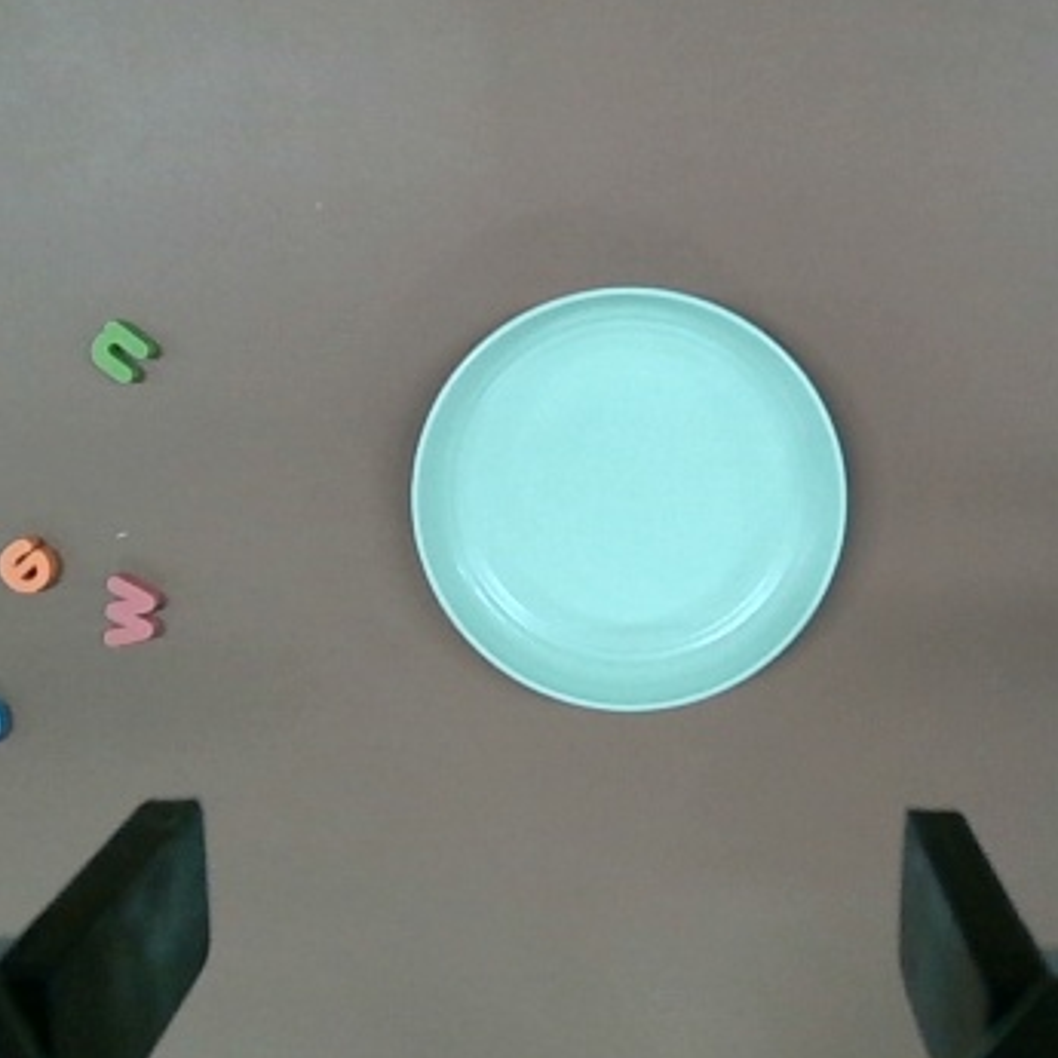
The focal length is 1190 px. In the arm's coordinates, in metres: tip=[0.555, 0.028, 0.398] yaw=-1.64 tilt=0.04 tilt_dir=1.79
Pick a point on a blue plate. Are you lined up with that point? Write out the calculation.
Blue plate: at (630, 467)
Where the gripper would land: (647, 422)
Offset right in the picture: about -0.009 m
Offset up in the picture: about -0.022 m
Picture right, in the arm's axes = (cos(yaw), sin(yaw)) = (cos(-1.64), sin(-1.64)) = (-0.069, -0.998)
Picture up, in the arm's axes = (-sin(yaw), cos(yaw)) = (0.998, -0.069)
Move = offset right * picture right + offset up * picture up = -0.009 * (-0.069, -0.998) + (-0.022) * (0.998, -0.069) = (-0.021, 0.010) m
Target = tip + move = (0.555, 0.028) + (-0.021, 0.010) = (0.534, 0.038) m
Distance to move = sqrt((-0.021)^2 + 0.010^2) = 0.023 m
Lined up (within 0.02 m)? 0.023 >= 0.02, so no
